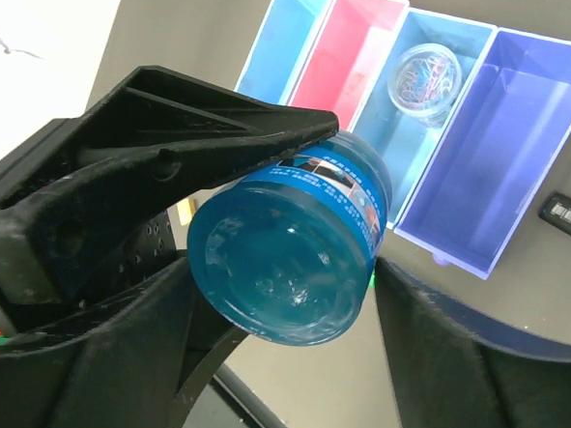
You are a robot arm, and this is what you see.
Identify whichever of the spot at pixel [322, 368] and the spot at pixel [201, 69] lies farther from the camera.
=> The spot at pixel [201, 69]
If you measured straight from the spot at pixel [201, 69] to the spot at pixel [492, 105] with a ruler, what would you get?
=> Roughly 15.3 inches
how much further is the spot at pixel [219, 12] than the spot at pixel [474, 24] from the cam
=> Roughly 10.0 inches
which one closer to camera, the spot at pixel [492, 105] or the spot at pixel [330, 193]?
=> The spot at pixel [330, 193]
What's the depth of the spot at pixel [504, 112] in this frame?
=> Roughly 12.7 inches
